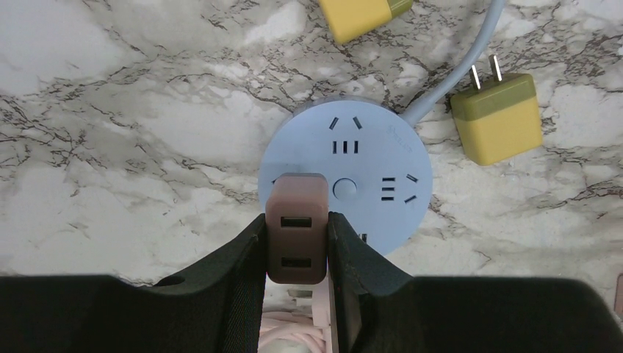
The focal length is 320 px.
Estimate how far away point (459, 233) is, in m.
0.238
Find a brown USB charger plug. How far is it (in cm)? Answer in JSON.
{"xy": [297, 204], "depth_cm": 12.8}
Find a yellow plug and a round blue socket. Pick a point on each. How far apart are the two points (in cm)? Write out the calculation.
Yellow plug: pixel (496, 115), depth ~ 18.3 cm
Round blue socket: pixel (347, 140), depth ~ 18.7 cm
Difference in the image plane ~ 8.7 cm
Depth difference = 18.7 - 18.3 = 0.4 cm
Total distance = sqrt(difference in the image plane**2 + depth difference**2) = sqrt(8.7**2 + 0.4**2) = 8.7 cm
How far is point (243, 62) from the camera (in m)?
0.202
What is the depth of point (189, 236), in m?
0.242
